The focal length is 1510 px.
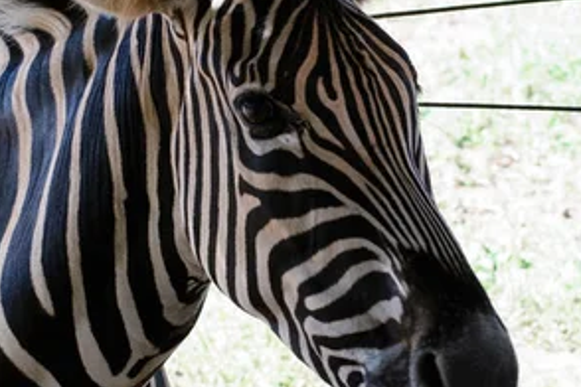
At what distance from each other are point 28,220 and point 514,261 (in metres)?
3.30

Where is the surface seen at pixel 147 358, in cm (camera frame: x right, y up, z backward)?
(-23, -26, -241)

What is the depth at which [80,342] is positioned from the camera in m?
2.38

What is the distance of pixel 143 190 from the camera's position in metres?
2.33

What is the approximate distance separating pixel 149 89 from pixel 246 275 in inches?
13.5

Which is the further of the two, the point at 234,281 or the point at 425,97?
the point at 425,97

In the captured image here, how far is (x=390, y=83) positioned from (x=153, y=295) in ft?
1.67

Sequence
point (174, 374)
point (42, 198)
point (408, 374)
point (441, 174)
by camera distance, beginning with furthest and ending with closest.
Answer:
point (441, 174), point (174, 374), point (42, 198), point (408, 374)

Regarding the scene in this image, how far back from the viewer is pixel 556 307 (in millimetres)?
5128

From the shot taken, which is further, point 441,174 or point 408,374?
point 441,174

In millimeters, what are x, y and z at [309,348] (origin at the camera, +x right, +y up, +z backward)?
(26, -219, -2132)

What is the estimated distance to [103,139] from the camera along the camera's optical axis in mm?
2326

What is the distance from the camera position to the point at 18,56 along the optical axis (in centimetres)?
256

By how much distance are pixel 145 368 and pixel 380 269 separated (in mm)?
550

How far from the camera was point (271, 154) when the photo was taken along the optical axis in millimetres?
2113

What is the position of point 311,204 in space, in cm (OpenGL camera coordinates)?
(3, -1, -209)

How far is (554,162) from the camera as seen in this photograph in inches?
251

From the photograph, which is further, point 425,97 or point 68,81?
point 425,97

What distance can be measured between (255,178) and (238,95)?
0.39 feet

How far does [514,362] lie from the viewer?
2038mm

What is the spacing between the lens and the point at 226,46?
2163mm

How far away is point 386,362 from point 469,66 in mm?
5260

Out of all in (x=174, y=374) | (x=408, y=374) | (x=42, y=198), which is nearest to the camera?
(x=408, y=374)
